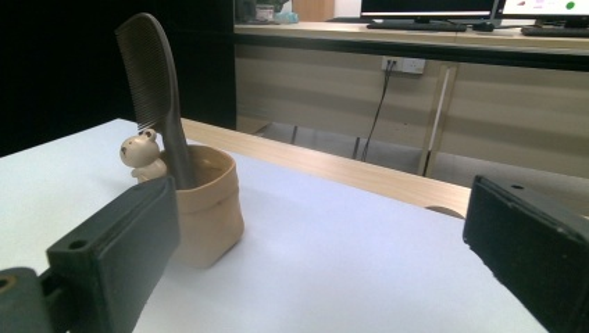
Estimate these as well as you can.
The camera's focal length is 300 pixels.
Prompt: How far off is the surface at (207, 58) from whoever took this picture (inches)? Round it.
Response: 49

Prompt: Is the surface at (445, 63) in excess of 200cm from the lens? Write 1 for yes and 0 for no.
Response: 0

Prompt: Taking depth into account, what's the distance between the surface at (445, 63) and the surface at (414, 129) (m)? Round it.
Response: 0.31

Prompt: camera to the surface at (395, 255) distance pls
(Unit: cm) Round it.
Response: 25

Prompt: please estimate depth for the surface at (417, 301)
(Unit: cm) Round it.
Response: 21

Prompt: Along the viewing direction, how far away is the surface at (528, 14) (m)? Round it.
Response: 1.25

